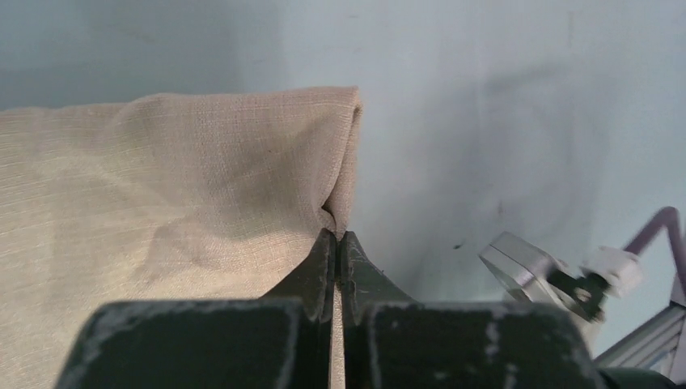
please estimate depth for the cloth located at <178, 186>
Around 6.3 inches.
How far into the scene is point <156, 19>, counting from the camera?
Around 5.8 inches.
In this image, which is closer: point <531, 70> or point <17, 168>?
Point <17, 168>.
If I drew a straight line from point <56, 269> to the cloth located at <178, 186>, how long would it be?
Around 2.6 inches.
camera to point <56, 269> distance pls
Around 6.2 inches.
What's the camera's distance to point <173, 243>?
Around 6.7 inches.
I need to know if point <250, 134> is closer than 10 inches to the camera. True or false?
True.
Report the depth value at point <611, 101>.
Around 11.8 inches.
